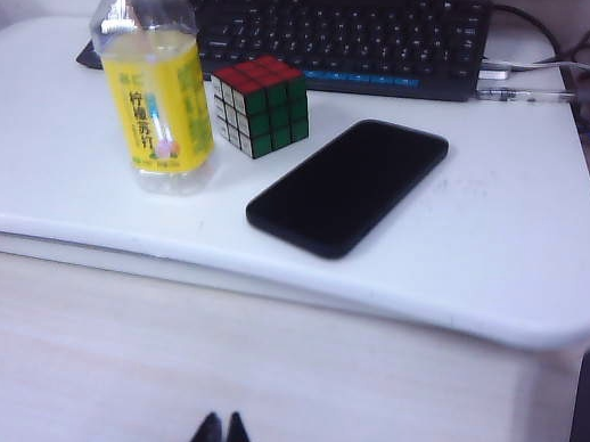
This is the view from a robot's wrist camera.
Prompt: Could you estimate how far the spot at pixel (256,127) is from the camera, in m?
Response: 0.411 metres

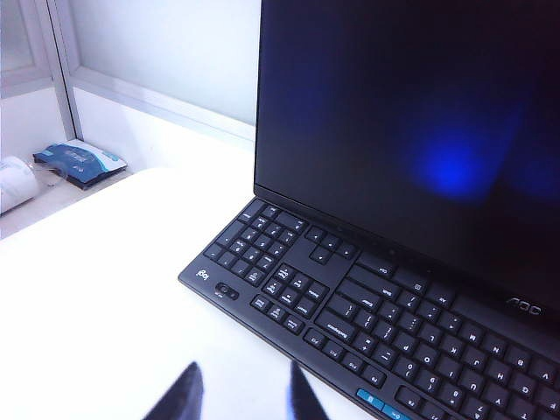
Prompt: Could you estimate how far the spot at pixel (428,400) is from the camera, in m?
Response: 0.326 metres

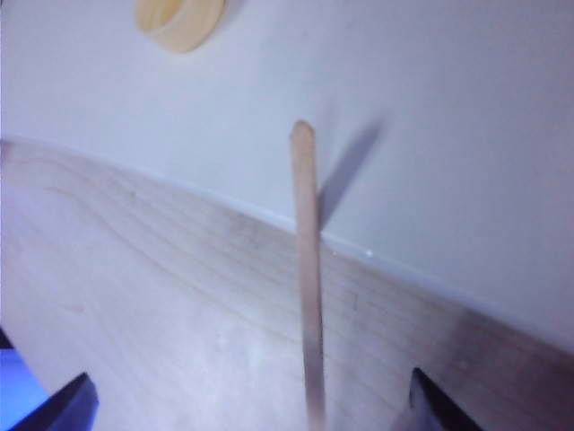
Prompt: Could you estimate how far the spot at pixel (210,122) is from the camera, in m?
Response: 0.138 metres

